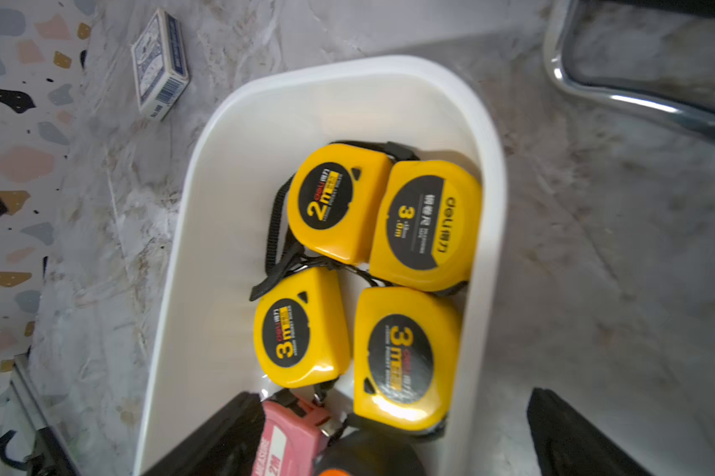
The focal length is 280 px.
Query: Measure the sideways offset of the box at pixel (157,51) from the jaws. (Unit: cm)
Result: left: 25.2
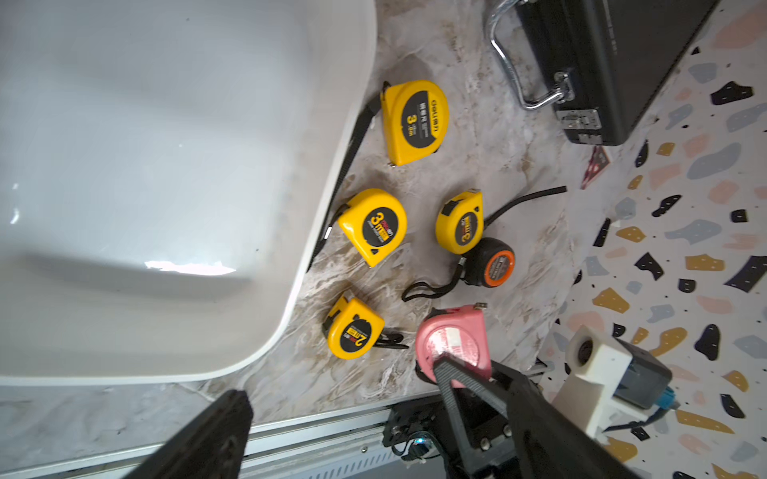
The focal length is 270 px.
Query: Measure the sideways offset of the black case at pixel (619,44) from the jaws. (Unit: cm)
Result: right: 20.8
